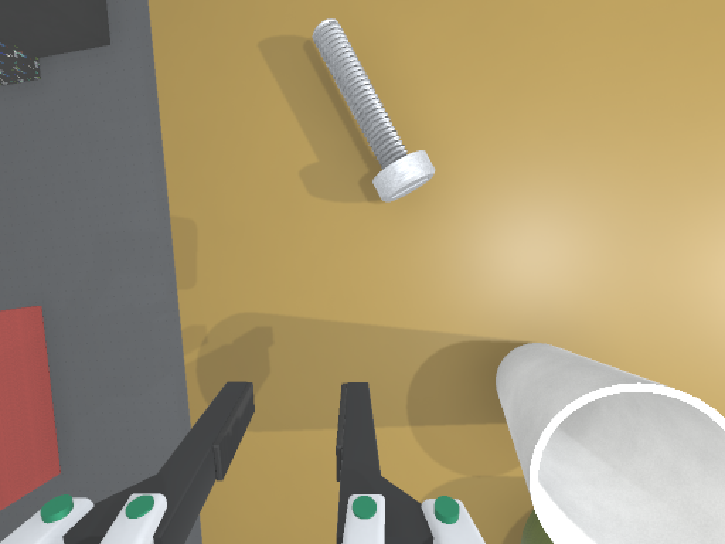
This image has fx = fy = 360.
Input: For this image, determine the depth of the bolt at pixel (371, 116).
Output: approximately 224 millimetres
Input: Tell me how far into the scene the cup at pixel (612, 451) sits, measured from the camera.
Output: approximately 192 millimetres
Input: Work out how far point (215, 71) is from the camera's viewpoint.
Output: approximately 263 millimetres
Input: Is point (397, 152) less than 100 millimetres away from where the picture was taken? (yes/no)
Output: no
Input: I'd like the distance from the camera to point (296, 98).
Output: approximately 256 millimetres
